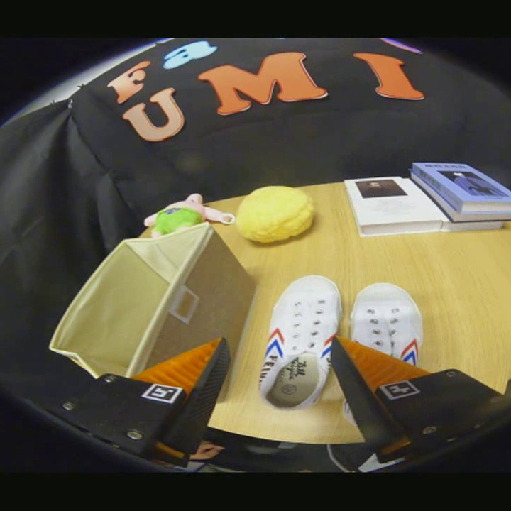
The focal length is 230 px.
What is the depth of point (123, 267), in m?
0.292
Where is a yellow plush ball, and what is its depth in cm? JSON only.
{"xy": [276, 208], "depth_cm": 38.9}
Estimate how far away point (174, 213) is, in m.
0.513
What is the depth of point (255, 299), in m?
0.345
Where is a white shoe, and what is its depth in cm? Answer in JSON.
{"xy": [387, 320], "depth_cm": 21.2}
